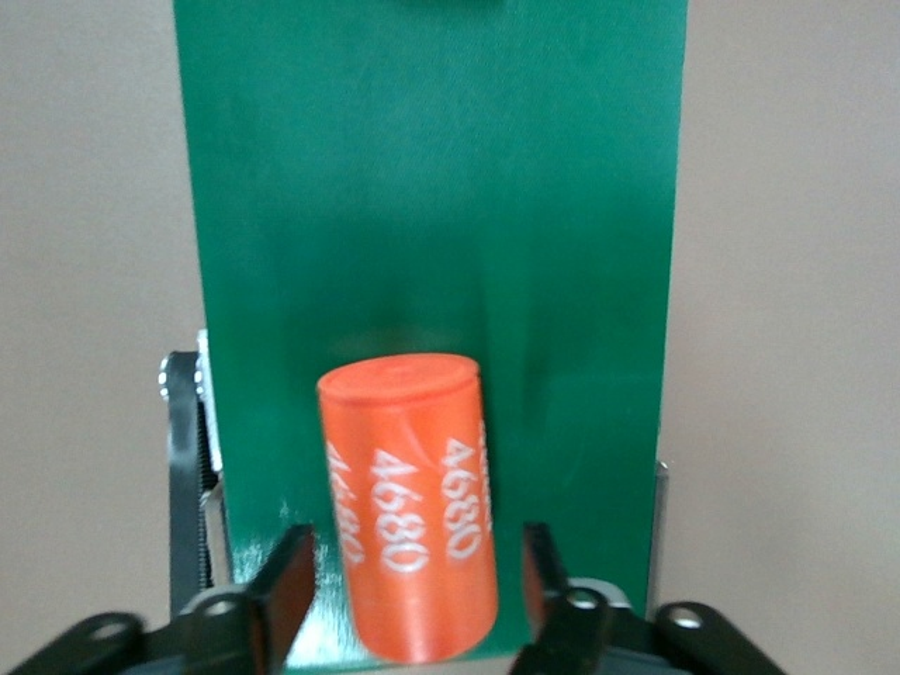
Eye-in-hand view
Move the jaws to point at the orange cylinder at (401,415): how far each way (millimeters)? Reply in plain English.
Approximately 3 mm to the left and 46 mm up.
